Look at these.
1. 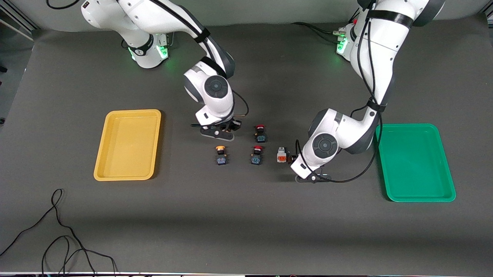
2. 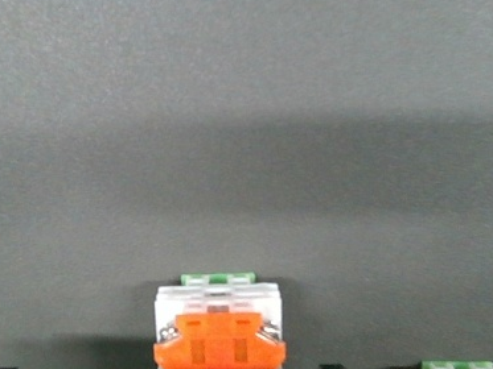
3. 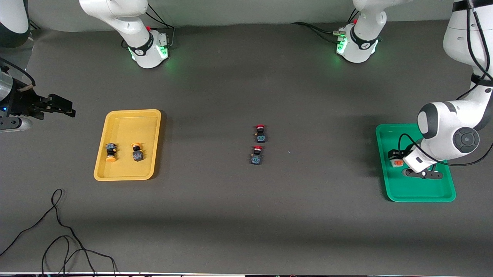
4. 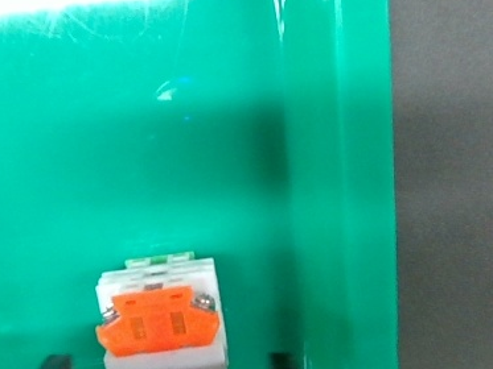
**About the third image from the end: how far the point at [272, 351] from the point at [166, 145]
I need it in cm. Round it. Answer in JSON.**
{"answer_cm": 7}

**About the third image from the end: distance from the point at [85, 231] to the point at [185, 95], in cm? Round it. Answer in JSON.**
{"answer_cm": 5}

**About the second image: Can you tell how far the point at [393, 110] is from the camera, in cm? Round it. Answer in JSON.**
{"answer_cm": 16}

